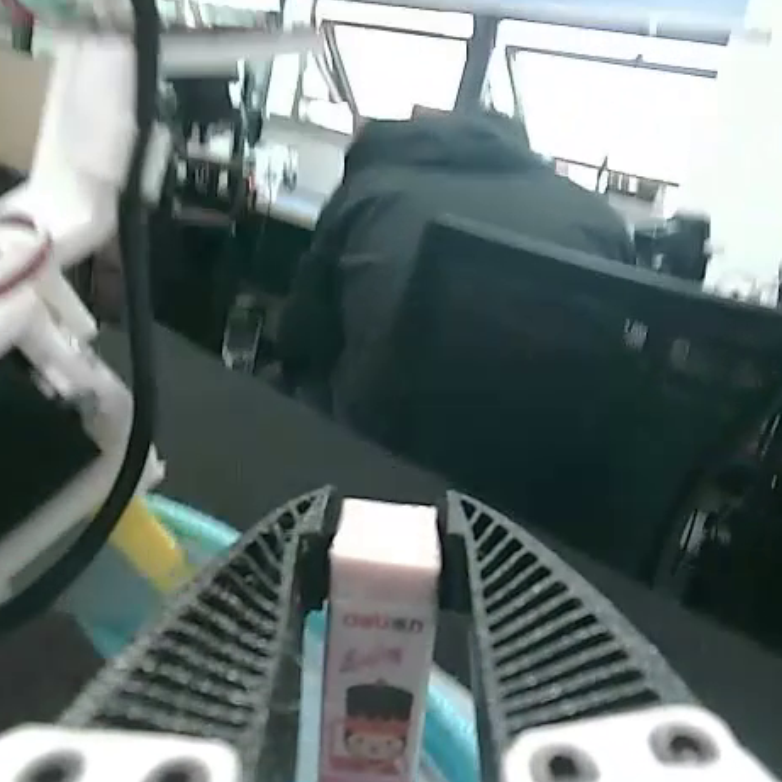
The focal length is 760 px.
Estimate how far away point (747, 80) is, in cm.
221.1
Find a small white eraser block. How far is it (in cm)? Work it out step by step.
Location: (380, 631)
Opposite edges: (322, 644), (432, 650)
Size in the image = √((432 - 322)² + (650 - 644)²) = 110 px
Actual size ≈ 1.8 cm
Distance = focal length × actual size / size in the image = 760 × 1.8 / 110 = 12.4 cm
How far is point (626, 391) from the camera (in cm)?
71.1
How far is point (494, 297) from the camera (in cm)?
71.7
